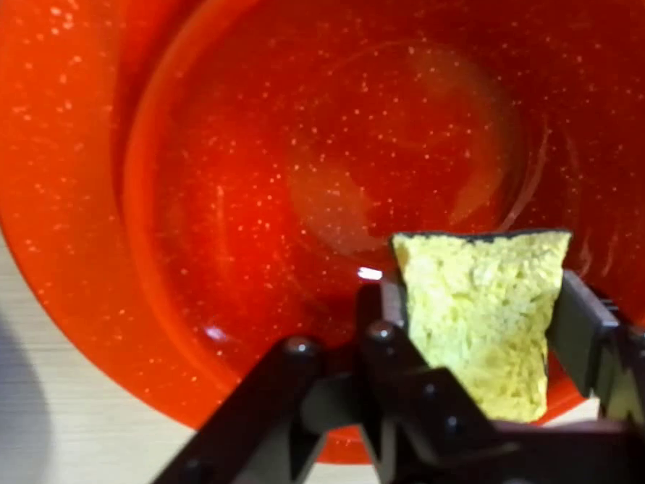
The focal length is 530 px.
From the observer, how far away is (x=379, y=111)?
0.181 metres

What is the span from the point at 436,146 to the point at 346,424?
0.107 metres

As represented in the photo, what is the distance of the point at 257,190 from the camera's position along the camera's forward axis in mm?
186

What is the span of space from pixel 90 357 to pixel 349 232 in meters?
0.107

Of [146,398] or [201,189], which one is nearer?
[201,189]

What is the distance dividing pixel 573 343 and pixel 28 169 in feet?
0.567

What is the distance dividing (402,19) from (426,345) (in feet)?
0.324

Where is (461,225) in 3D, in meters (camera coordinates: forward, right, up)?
(0.199, 0.053, 0.006)

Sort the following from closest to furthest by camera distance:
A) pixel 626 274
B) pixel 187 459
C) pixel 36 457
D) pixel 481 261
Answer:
1. pixel 187 459
2. pixel 481 261
3. pixel 626 274
4. pixel 36 457

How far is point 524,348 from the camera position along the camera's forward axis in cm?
15.2

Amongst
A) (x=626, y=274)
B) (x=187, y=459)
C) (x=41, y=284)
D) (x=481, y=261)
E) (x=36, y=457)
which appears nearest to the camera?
(x=187, y=459)

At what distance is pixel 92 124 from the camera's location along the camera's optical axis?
0.173 meters

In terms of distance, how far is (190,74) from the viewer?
0.148m

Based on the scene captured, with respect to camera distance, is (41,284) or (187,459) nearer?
(187,459)

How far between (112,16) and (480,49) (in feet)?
0.364

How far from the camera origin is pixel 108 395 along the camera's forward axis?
0.846ft

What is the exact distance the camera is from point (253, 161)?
18.2 cm

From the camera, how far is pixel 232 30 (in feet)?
0.477

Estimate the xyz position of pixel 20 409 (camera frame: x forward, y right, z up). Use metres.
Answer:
(0.262, -0.139, -0.078)

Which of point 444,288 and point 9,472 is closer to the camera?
point 444,288

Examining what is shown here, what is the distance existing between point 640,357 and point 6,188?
0.614 ft

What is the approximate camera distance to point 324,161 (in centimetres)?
18.9

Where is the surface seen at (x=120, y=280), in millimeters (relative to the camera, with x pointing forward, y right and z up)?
(196, -71, -13)
